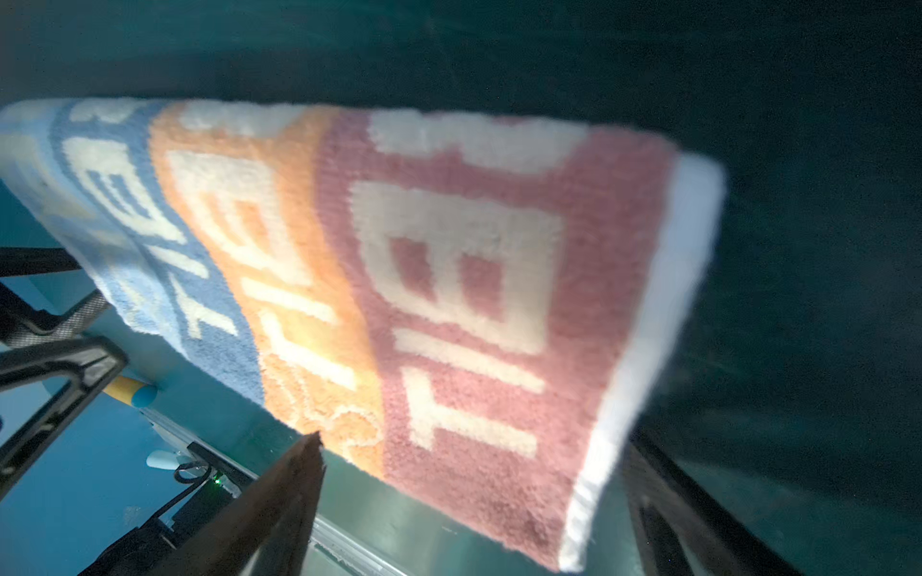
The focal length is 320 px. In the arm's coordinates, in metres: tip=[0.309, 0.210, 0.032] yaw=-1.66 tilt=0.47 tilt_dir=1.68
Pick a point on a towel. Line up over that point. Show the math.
Towel: pixel (433, 279)
Spot straight below the gripper: (470, 430)
Gap right in the image ≈ -0.011 m
Gap up in the image ≈ 0.049 m
Image right, in the arm's axes = (cos(yaw), sin(yaw)) = (cos(-1.66), sin(-1.66)) = (-0.089, -0.996)
Image up, in the arm's axes = (-sin(yaw), cos(yaw)) = (0.996, -0.089)
Move = gap right * image right + gap up * image up = -0.011 * (-0.089, -0.996) + 0.049 * (0.996, -0.089) = (0.050, 0.007) m
Target = tip + move = (0.309, 0.210) + (0.050, 0.007) = (0.359, 0.217) m
Length of the move = sqrt(0.050^2 + 0.007^2) = 0.050 m
Lined up to begin with (within 0.02 m)? 0.050 >= 0.02, so no
